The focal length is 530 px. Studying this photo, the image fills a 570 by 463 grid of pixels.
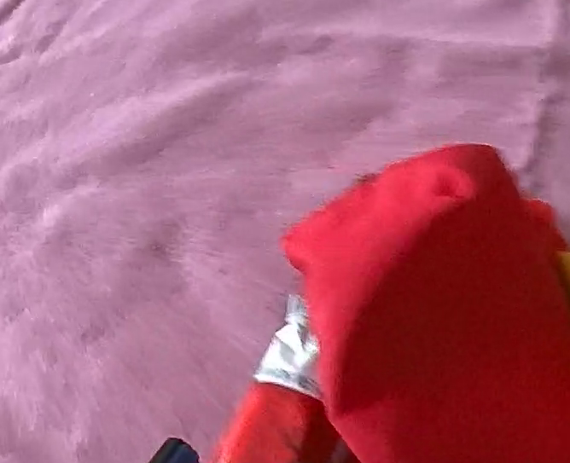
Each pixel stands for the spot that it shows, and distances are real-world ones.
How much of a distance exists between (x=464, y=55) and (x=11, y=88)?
0.221 meters

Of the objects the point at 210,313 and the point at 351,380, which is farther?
the point at 210,313

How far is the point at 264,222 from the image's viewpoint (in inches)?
8.30

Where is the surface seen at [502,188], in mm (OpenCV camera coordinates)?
(60, -13, 139)

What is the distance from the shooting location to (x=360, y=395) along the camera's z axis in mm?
132

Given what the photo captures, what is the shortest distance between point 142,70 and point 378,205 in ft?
0.490

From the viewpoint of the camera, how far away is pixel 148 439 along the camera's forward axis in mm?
186

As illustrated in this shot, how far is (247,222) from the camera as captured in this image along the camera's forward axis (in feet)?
0.692

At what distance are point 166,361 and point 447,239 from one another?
0.119m

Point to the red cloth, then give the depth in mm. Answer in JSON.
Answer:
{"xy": [447, 379], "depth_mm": 138}

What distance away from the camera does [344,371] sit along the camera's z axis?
0.429 ft

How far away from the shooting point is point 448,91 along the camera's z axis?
22.8 centimetres

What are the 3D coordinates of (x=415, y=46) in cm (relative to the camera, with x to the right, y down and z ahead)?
(5.8, -8.9, 23.4)

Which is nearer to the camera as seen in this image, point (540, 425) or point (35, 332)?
point (540, 425)

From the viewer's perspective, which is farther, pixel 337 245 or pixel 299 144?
pixel 299 144

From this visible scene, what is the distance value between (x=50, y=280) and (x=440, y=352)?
0.157 m

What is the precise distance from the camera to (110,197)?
0.214 metres

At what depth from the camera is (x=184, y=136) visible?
0.221 metres
